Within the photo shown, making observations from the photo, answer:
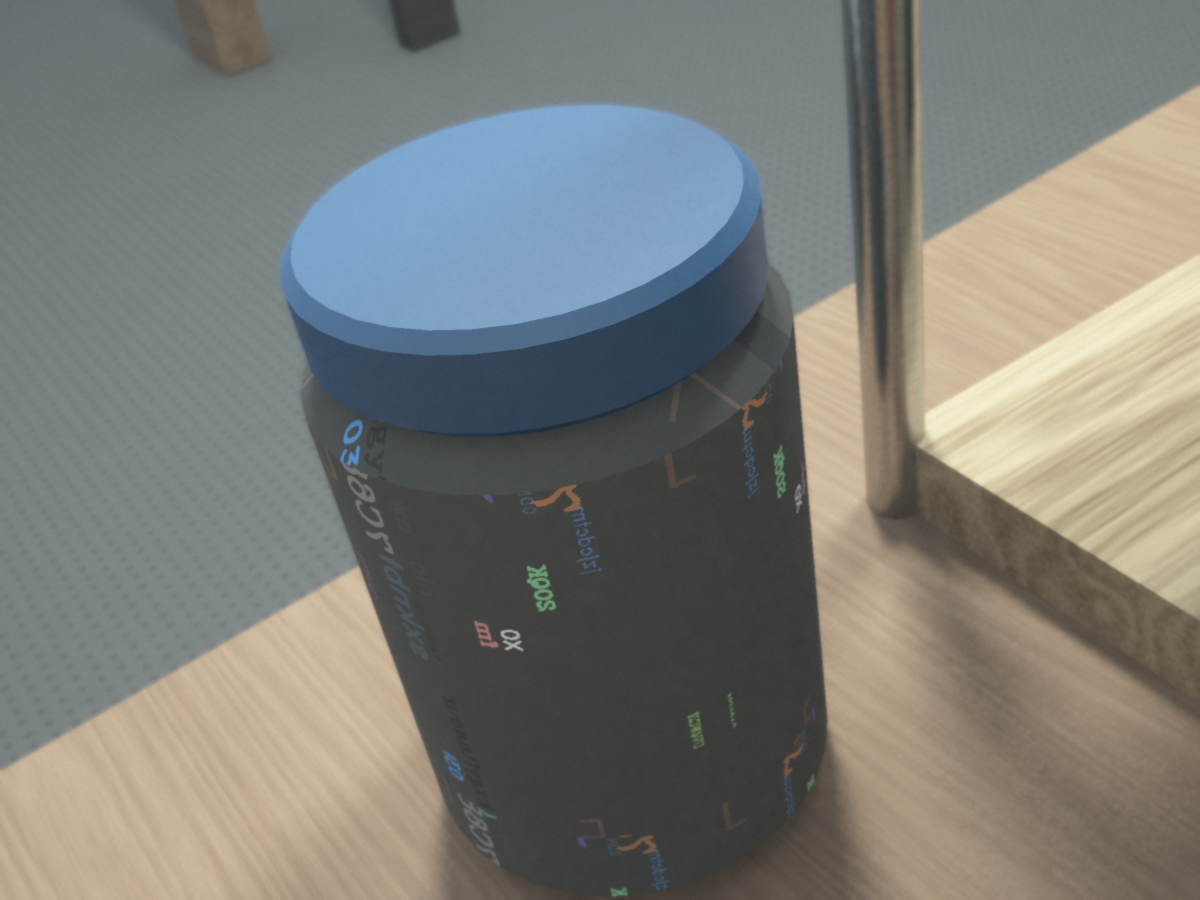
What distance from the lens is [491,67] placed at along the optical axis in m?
2.204

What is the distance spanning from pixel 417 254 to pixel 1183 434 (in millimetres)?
158

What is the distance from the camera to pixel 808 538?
0.637 ft

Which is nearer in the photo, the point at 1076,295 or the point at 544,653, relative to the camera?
the point at 544,653

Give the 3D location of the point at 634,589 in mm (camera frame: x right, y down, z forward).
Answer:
(4, 17, 167)

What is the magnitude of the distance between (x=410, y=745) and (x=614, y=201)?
0.392 ft

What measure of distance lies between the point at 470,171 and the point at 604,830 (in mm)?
95

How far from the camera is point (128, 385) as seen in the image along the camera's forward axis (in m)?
1.585

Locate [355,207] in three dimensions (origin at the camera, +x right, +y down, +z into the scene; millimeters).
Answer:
(-32, -32, 177)

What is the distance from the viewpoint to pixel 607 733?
0.182m

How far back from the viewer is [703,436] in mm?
159

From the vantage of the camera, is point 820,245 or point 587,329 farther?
point 820,245

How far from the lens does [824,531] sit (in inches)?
10.65

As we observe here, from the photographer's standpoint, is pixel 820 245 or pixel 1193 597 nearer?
pixel 1193 597

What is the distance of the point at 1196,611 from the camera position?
216mm

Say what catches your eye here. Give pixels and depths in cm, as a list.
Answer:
- jar [575, 483]: 15.6 cm

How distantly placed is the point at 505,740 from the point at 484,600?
0.092 ft

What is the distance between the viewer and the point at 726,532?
17.0 centimetres
